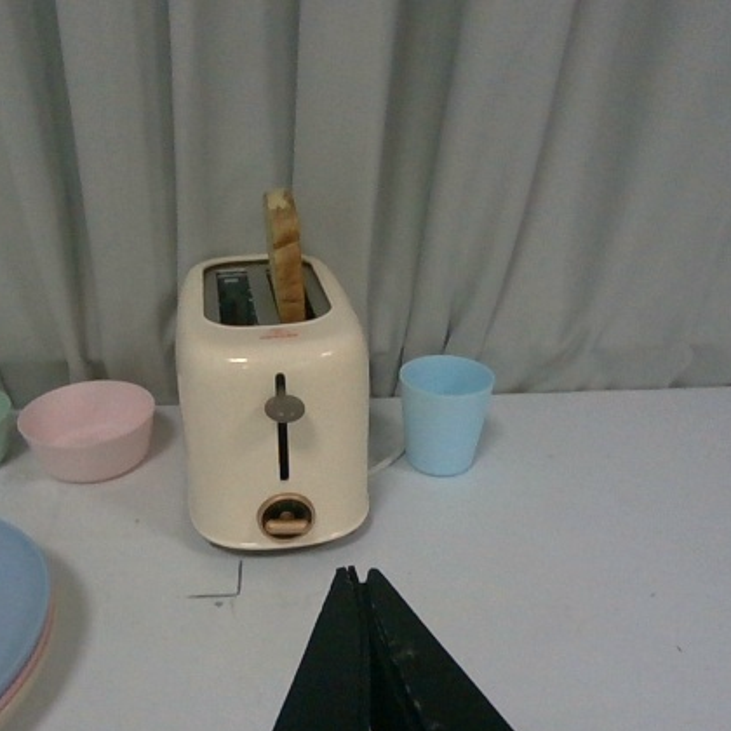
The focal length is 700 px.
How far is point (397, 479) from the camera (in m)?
0.59
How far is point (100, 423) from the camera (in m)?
0.66
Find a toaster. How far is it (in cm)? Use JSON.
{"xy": [275, 392], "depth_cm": 43.0}
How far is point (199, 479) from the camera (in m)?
0.48
